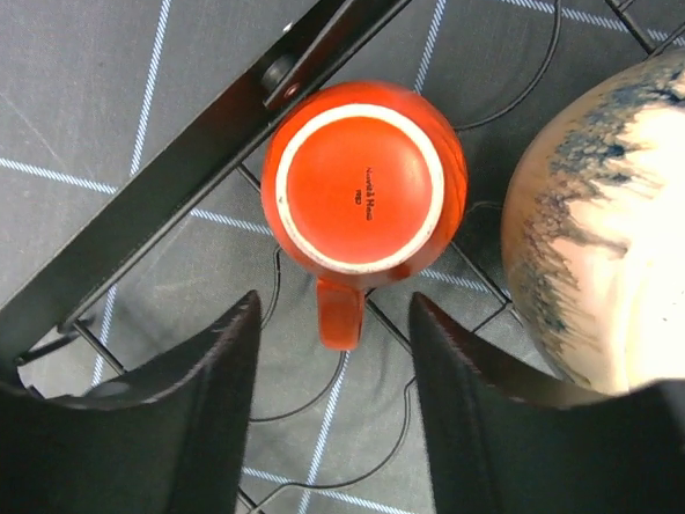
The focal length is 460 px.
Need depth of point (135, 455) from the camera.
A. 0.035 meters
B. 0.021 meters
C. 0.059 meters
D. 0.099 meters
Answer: C
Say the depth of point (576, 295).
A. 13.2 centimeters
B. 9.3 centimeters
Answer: B
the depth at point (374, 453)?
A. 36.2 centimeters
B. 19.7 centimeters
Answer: B
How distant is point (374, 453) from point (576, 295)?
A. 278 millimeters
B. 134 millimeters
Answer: B
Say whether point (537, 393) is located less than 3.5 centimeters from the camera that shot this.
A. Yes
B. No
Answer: B
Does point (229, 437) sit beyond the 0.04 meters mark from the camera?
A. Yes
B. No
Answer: A
